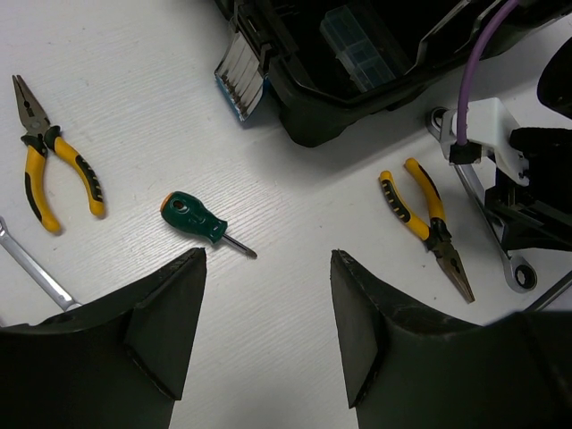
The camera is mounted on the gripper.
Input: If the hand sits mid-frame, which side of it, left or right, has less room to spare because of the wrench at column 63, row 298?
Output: left
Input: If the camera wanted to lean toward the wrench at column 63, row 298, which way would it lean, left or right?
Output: left
